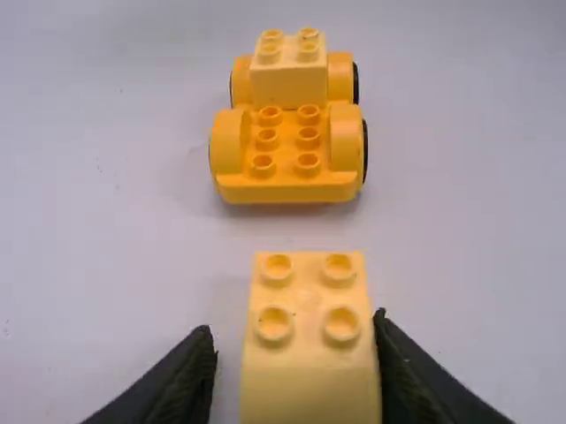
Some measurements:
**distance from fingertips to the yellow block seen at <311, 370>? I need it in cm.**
roughly 1.8 cm

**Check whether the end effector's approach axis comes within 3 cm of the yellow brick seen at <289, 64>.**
no

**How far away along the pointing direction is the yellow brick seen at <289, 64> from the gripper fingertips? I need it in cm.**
roughly 8.2 cm

